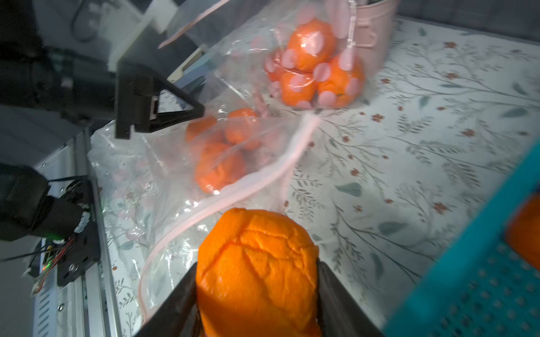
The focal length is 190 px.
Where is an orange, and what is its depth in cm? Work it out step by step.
Location: (256, 279)
Edges: (196, 272), (317, 272)
Size in pixels = 317 - 196 = 121 px
True size ~ 4.9 cm
Depth = focal length * true size / size in pixels = 190 * 4.9 / 121 = 7.7 cm
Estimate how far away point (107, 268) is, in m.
0.301
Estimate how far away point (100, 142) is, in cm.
48.5
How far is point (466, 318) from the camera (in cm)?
17.1
